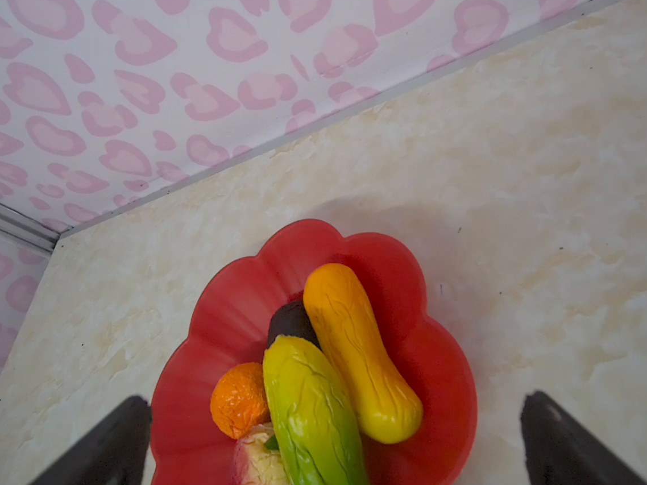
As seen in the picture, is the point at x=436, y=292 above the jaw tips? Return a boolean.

True

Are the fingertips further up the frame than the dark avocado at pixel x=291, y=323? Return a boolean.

False

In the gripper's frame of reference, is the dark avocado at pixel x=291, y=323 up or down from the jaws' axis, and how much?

4.9 in down

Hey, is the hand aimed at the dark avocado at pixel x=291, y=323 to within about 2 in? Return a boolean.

False

